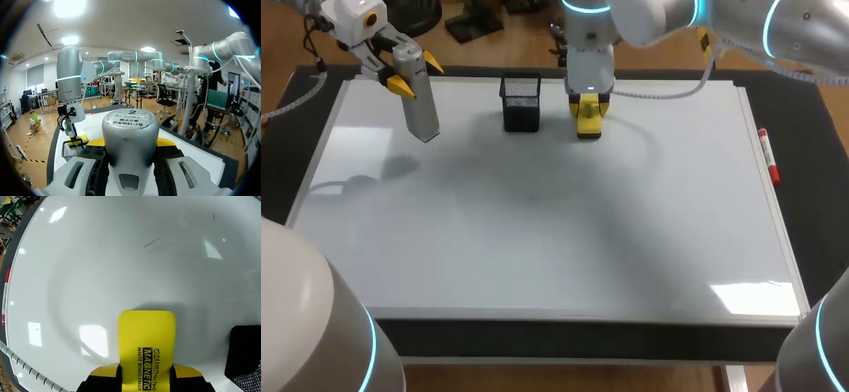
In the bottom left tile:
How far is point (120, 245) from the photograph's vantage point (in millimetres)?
149

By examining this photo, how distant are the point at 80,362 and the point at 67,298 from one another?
8.5 cm

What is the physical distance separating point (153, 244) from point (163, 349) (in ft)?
0.39

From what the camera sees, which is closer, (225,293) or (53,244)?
(225,293)

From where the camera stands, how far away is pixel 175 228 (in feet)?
0.47

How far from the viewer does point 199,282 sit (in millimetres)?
126

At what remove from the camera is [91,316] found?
0.14 meters

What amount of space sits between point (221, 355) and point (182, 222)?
186mm

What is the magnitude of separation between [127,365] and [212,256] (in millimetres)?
160

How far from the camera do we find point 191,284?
0.13m

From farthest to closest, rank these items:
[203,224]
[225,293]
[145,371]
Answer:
[203,224] → [225,293] → [145,371]

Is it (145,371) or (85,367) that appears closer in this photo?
(145,371)

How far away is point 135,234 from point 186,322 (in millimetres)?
125

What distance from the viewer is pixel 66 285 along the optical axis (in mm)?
153

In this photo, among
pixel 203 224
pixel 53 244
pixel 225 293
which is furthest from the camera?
pixel 53 244

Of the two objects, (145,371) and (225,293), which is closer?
(145,371)

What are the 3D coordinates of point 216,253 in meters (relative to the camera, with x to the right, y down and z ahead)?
(0.110, -0.060, 0.129)

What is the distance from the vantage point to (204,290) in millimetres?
123

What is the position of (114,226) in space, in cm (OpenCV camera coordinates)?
(-2.5, -9.8, 15.7)

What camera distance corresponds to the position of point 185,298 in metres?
0.13

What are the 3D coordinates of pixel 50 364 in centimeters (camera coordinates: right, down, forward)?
(-13.2, 10.2, 13.9)

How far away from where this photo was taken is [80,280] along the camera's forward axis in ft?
0.49

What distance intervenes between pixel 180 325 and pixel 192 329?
14 mm
